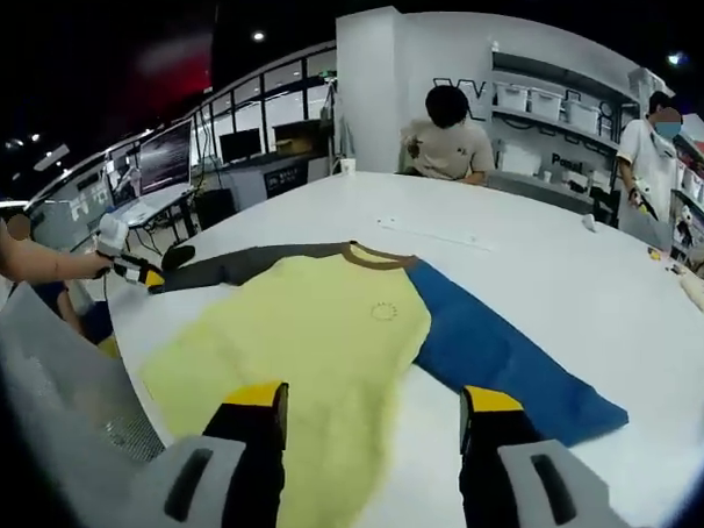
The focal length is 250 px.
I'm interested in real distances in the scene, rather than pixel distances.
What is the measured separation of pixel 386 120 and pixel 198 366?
8.708 feet

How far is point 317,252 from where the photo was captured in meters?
0.465

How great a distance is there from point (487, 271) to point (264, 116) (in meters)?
4.613

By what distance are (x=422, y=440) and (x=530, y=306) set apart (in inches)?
10.32

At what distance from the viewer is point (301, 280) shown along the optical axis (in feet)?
1.248

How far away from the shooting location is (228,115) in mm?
3954

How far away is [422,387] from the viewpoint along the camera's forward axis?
0.218m

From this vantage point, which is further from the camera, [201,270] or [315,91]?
[315,91]

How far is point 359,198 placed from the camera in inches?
30.53

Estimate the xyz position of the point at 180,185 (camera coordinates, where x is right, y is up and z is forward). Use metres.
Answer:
(-0.574, 0.269, 0.646)

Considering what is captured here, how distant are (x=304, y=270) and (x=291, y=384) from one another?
21.5 centimetres

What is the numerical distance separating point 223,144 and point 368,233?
262.7 cm

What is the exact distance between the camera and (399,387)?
20.9 centimetres

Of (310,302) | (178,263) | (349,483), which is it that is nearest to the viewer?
(349,483)

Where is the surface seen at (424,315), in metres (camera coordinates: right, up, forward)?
(0.092, -0.065, 0.297)

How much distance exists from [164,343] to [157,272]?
0.223 metres

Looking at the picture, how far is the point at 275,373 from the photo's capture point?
0.775ft

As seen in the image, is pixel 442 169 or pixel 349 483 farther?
pixel 442 169

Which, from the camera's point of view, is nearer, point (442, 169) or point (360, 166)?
point (442, 169)

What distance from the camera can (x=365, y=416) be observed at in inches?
7.54

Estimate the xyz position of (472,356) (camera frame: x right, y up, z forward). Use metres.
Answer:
(0.135, -0.103, 0.239)

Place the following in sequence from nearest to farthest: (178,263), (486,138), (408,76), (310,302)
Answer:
(310,302) → (178,263) → (486,138) → (408,76)

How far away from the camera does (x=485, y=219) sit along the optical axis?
59.8 centimetres
